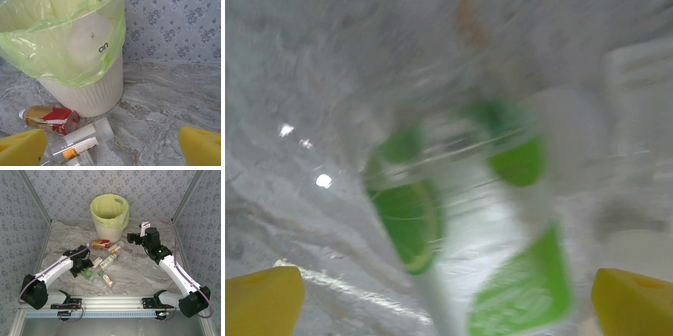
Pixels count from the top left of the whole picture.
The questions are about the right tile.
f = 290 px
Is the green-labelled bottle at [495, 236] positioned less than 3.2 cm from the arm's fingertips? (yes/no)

Yes

